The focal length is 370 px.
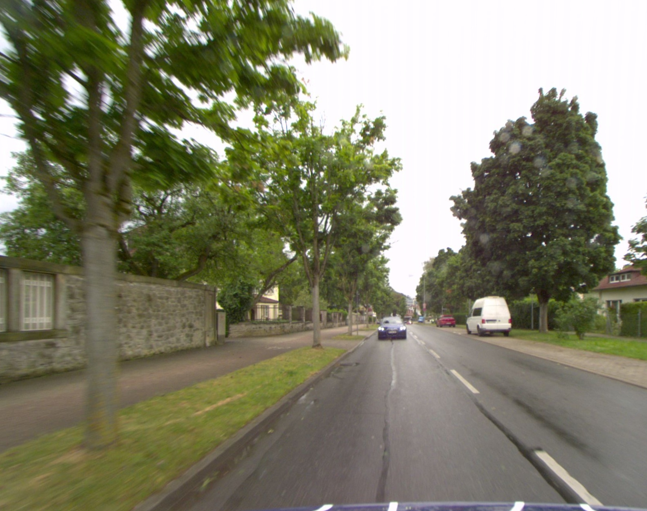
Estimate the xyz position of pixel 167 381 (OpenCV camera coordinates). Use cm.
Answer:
(-335, 282, 873)

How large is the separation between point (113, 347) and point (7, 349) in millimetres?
2702

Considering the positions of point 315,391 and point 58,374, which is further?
point 58,374

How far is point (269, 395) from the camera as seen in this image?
24.0ft

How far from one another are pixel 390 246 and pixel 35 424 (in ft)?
68.5

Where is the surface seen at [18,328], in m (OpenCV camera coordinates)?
(-5.89, 1.55, 8.56)

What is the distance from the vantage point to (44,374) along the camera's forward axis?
8830 mm

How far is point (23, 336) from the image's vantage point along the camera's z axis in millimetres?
8589

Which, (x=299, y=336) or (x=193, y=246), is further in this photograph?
(x=299, y=336)

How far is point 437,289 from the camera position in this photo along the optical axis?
184 feet

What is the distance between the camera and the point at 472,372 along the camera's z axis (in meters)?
9.05

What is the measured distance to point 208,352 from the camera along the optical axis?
14.4 meters

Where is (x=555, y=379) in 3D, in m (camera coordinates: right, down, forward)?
(5.52, 2.88, 7.69)

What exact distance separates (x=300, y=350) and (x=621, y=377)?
433 inches

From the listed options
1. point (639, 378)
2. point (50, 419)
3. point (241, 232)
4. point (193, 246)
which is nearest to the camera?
point (50, 419)

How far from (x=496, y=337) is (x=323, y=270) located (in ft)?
39.8

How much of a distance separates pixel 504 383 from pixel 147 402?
708cm

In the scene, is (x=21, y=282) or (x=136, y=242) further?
(x=136, y=242)

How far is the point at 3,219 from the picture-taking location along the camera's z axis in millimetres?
14151

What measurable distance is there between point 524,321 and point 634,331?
16600mm

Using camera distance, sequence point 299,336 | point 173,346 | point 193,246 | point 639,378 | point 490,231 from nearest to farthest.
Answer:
point 639,378 → point 173,346 → point 193,246 → point 490,231 → point 299,336

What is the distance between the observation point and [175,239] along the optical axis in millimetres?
16355

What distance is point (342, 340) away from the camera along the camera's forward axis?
22365 mm
